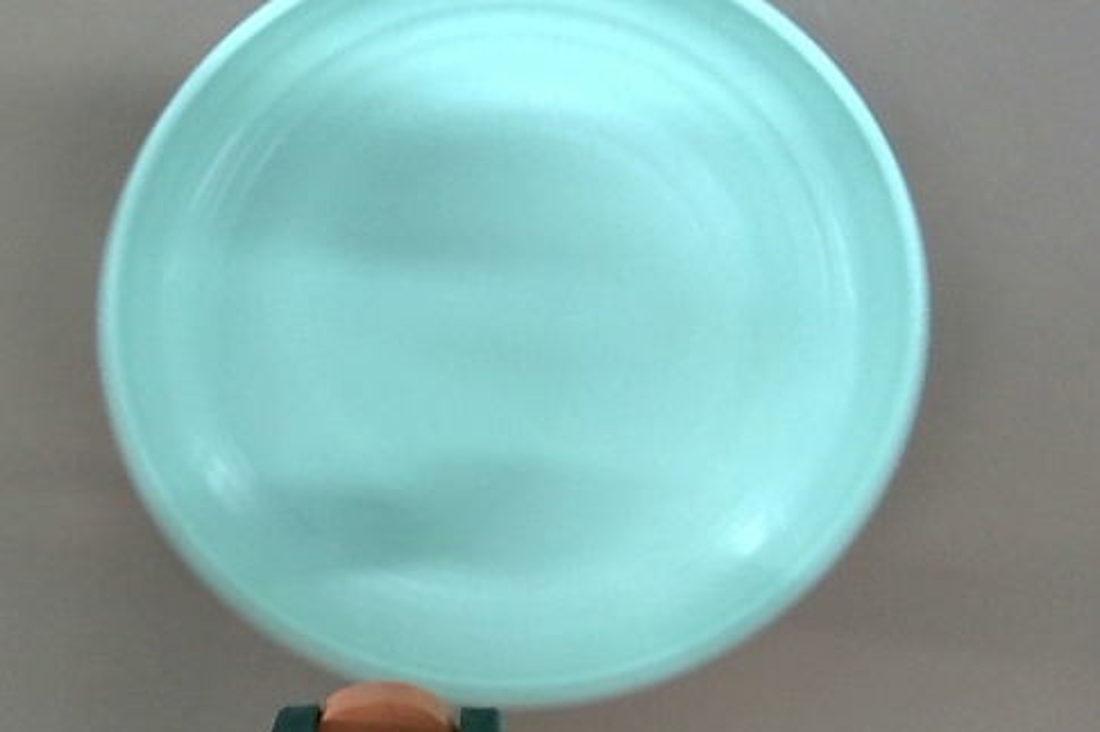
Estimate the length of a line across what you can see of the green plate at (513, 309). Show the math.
Physical span ≈ 19.4 cm
Opposite edges: (113, 223), (914, 402)
Span in the image = √((914 - 113)² + (402 - 223)²) = 821 px
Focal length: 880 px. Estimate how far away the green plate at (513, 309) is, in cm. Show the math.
Depth = focal length · physical span / span in the image = 880 · 19.4 / 821 = 20.8 cm
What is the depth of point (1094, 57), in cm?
20.2
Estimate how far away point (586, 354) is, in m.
0.23
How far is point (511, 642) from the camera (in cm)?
25.5
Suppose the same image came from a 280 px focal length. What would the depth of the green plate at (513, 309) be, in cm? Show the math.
Depth = focal length · physical span / span in the image = 280 · 19.4 / 821 = 6.6 cm
